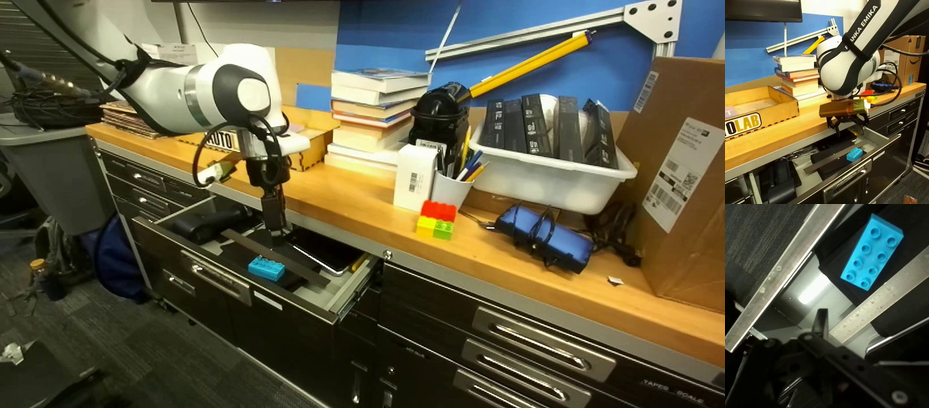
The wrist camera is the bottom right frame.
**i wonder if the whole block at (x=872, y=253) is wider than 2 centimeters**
Yes.

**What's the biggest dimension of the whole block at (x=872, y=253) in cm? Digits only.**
6.9

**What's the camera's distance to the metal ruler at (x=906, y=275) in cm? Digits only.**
22.1

